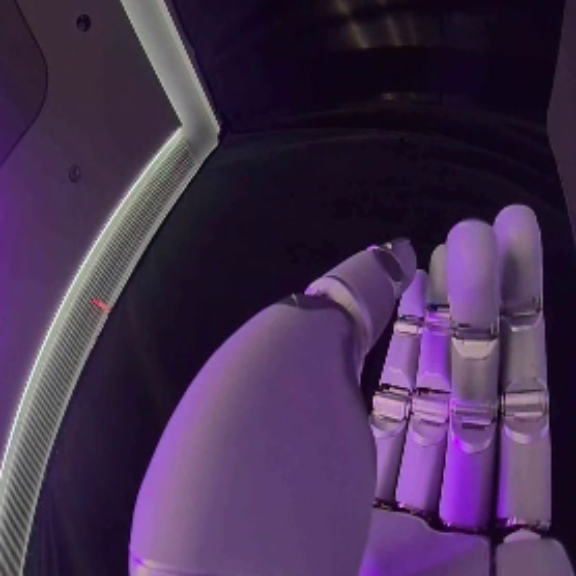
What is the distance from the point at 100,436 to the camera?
94.2 centimetres

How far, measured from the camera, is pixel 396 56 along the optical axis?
999mm

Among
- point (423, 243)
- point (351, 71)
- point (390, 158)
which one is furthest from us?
point (351, 71)

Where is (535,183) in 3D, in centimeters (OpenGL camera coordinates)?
(68.7, 27.7, -58.5)

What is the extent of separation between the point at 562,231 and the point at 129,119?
6.731 feet

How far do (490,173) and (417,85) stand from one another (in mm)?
524

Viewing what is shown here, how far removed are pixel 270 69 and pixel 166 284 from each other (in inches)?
40.74

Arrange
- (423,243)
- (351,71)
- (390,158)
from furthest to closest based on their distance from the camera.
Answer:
(351,71) > (390,158) > (423,243)

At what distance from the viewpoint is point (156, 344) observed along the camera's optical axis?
1.005m

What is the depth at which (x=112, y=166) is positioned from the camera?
1.433 m

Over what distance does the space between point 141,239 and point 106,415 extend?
0.792m

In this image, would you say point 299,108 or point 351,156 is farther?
point 299,108

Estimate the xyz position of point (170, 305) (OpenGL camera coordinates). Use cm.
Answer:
(-46.3, -4.5, -107.3)

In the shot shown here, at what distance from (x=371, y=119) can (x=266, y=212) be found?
527mm

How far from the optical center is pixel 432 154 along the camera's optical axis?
80.5 cm

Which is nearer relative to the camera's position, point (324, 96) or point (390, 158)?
point (390, 158)

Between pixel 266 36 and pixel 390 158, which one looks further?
pixel 266 36

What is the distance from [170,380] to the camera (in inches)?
34.46

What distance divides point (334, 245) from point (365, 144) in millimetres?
409

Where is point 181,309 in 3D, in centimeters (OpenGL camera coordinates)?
(-40.0, -5.6, -102.2)

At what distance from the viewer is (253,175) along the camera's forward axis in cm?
124.8

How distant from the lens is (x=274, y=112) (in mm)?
1508

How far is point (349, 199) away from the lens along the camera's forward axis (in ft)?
2.835
